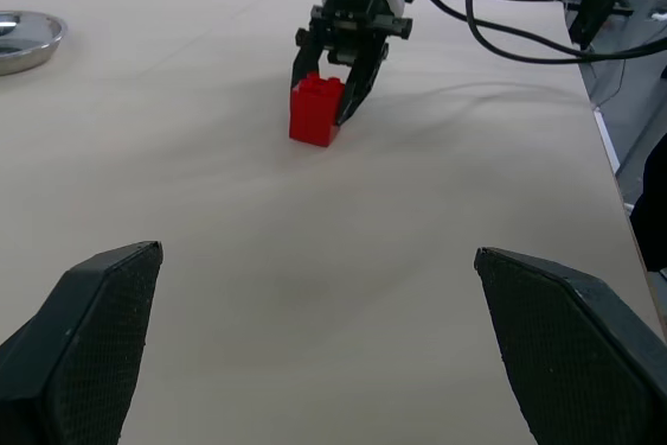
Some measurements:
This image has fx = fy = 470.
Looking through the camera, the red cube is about 34 centimeters away.
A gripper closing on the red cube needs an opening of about 3 centimeters.
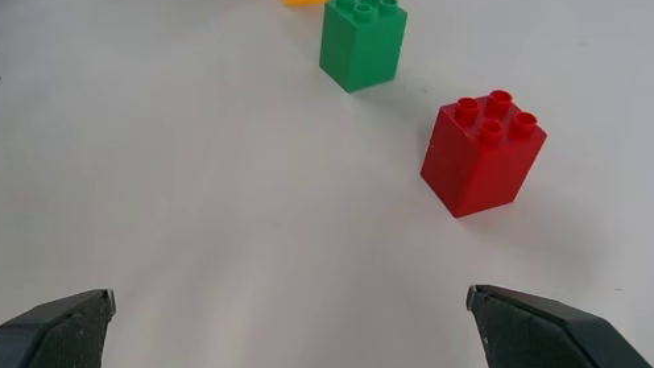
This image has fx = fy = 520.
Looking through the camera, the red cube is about 20 centimeters away.
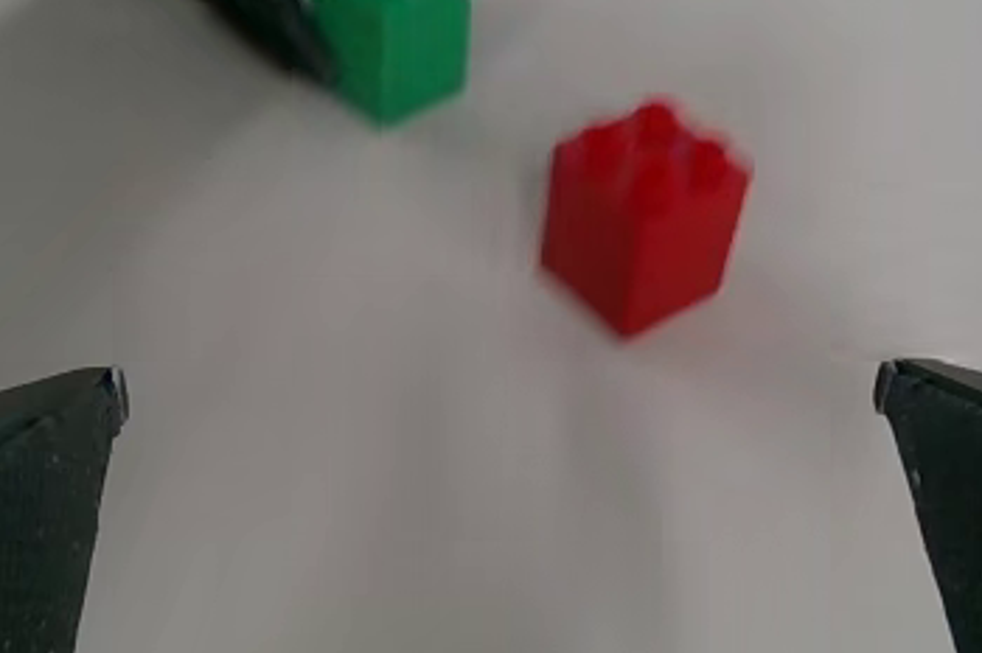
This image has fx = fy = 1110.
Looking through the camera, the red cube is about 23 centimeters away.
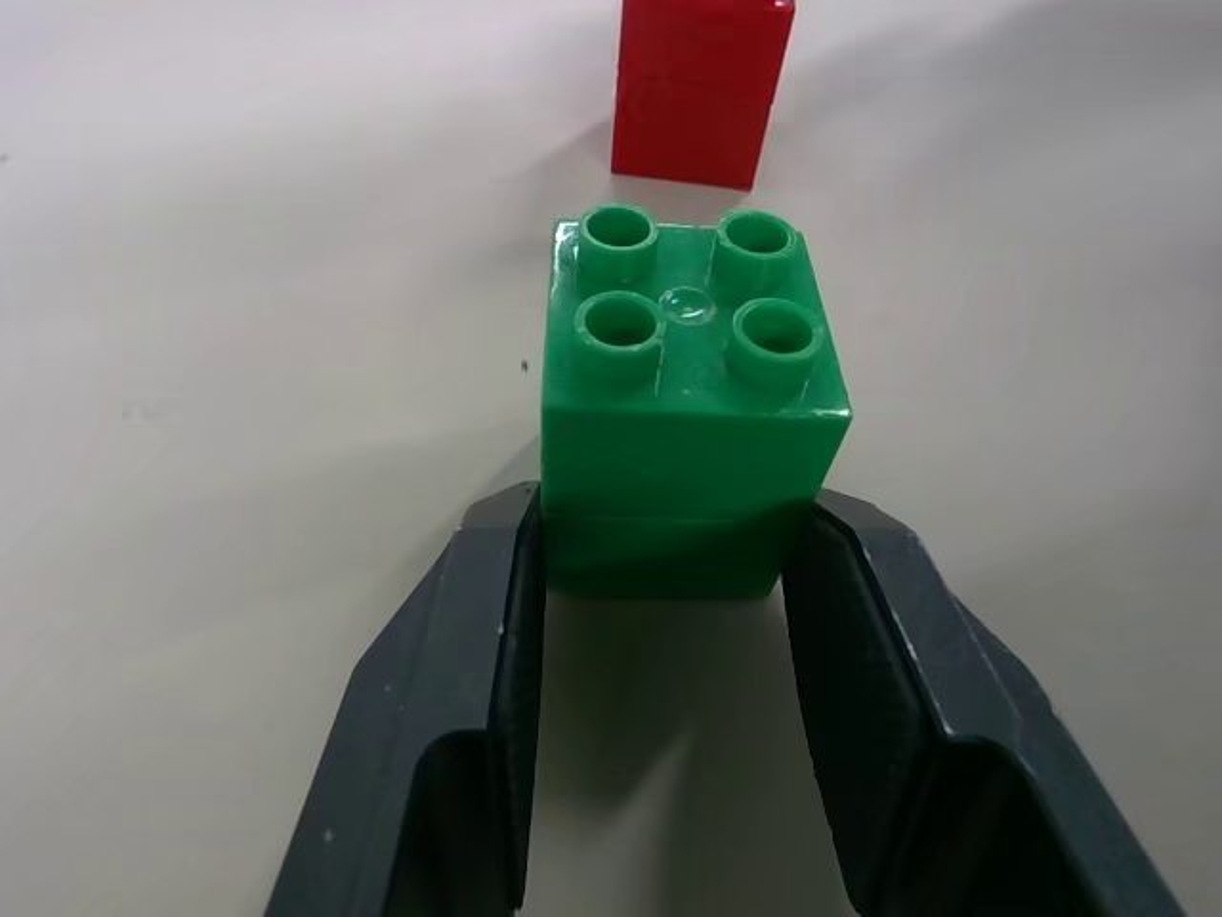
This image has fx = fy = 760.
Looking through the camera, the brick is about 8 centimeters away.
